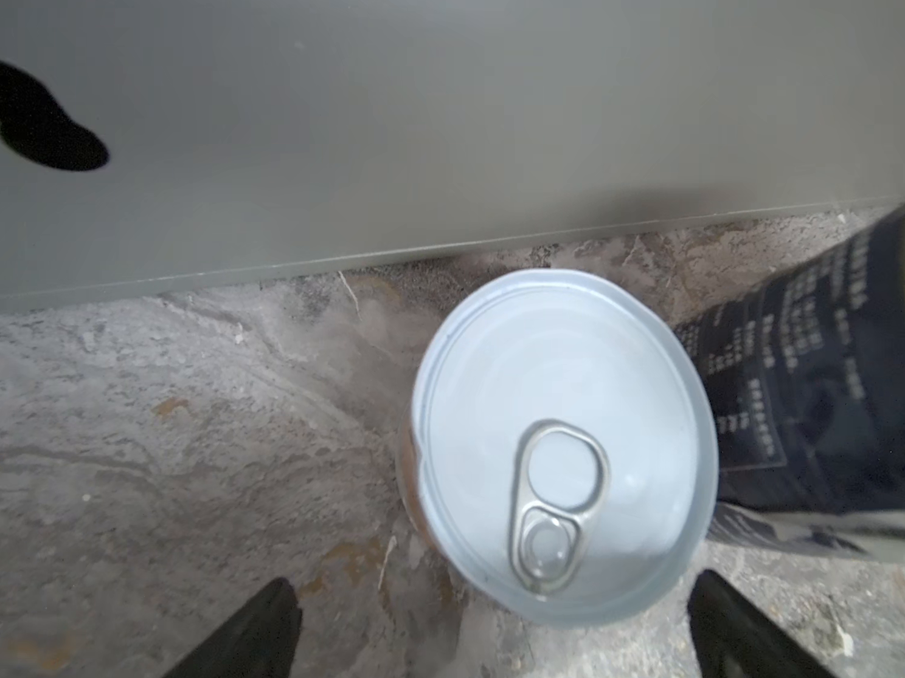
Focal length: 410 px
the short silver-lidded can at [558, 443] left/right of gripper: right
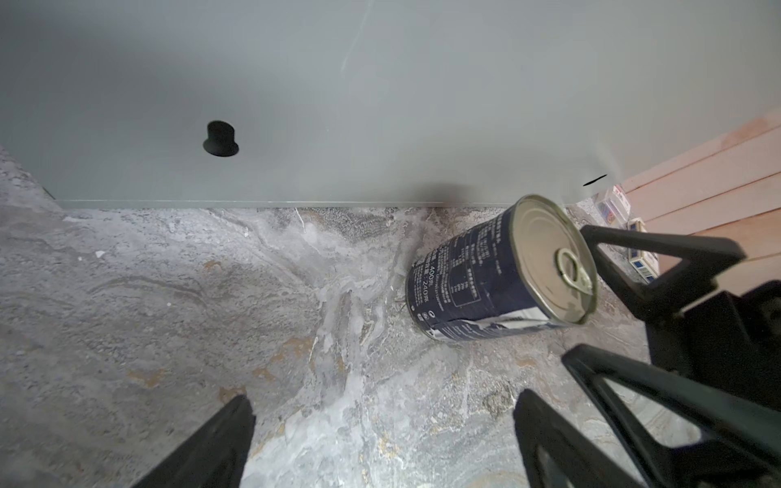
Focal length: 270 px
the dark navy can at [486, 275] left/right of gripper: right
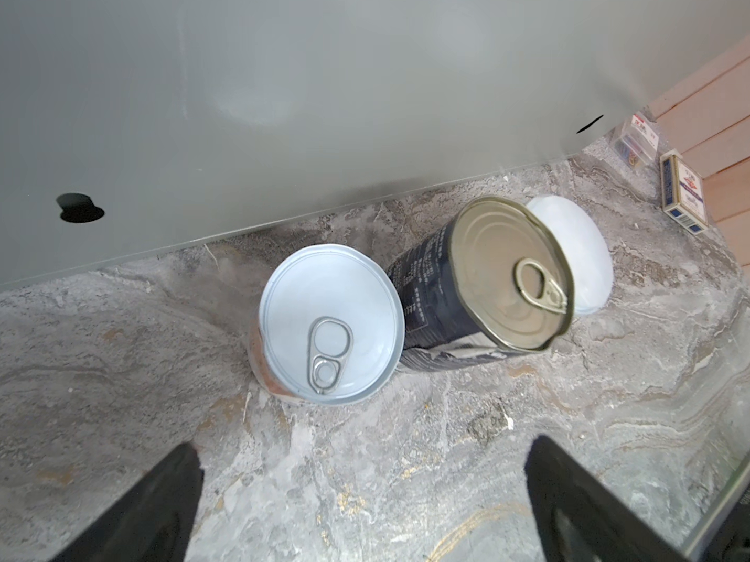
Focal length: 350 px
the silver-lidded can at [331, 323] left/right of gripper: left
